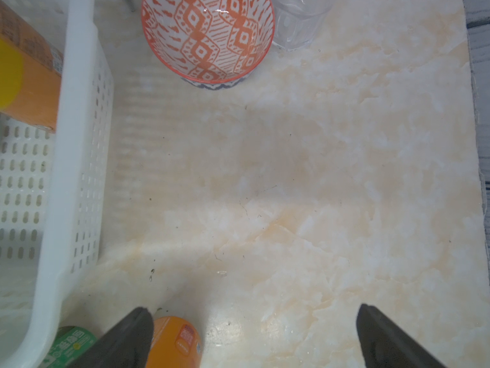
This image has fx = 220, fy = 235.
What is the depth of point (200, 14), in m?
0.227
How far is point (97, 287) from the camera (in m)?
0.214
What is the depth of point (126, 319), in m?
0.081
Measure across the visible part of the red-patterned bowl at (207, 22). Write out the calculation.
Physical span: about 11.1 cm
Opposite edges: (145, 35), (273, 35)
Span in pixels = 273 - 145 = 128 px
